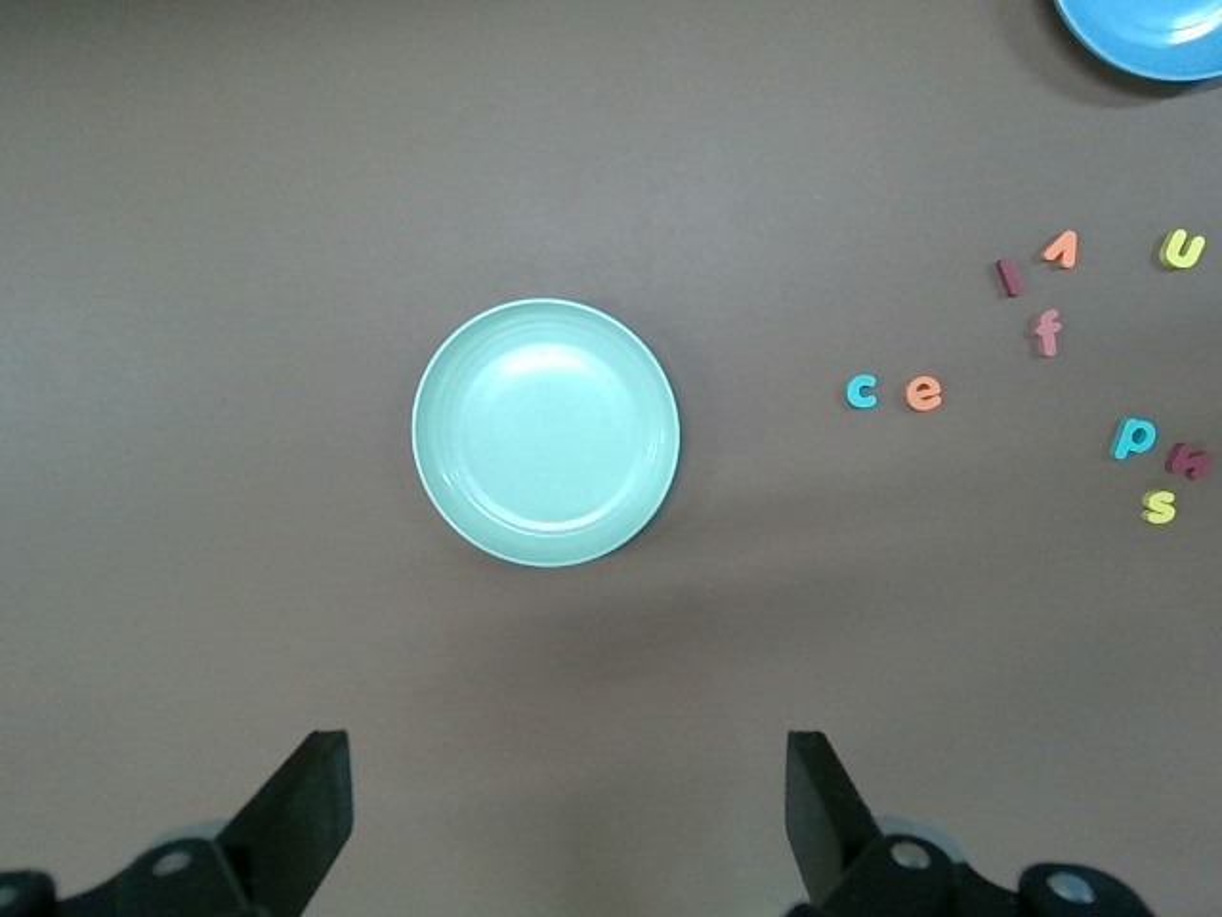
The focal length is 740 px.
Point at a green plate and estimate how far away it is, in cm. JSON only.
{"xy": [545, 432], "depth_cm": 56.0}
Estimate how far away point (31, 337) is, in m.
0.572
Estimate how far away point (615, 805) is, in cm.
61.1
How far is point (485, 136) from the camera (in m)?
0.535
